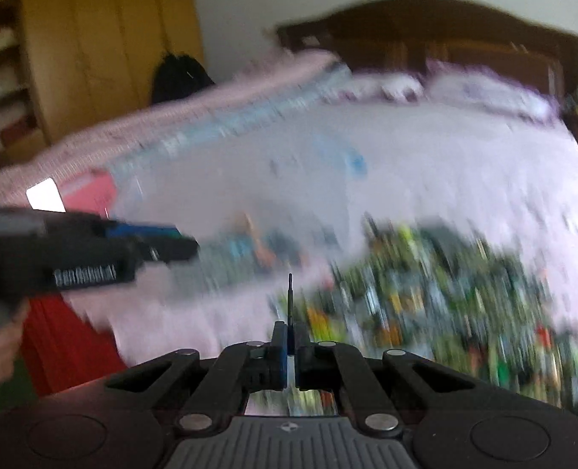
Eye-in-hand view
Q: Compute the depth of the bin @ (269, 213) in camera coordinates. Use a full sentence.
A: Along the camera's viewing axis, the bin @ (269, 213) is 55.1 centimeters out.
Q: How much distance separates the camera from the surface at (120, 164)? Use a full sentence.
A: In camera coordinates, the surface at (120, 164) has a depth of 87.6 centimeters.
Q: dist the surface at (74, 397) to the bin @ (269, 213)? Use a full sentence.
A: The vector from the surface at (74, 397) to the bin @ (269, 213) has a length of 50.3 centimeters.
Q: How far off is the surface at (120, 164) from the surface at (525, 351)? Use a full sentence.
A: The segment joining the surface at (525, 351) and the surface at (120, 164) has a length of 105.0 centimeters.
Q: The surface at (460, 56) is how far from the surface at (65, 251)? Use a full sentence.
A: Measured point to point, the surface at (65, 251) and the surface at (460, 56) are 198.6 centimeters apart.
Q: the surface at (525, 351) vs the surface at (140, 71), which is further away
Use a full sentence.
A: Between the surface at (525, 351) and the surface at (140, 71), the greater distance from the camera belongs to the surface at (140, 71).
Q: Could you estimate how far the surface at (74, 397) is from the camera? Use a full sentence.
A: The range from the camera to the surface at (74, 397) is 5.4 centimeters.
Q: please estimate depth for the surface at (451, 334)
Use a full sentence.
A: The z-distance from the camera to the surface at (451, 334) is 26.9 centimeters.
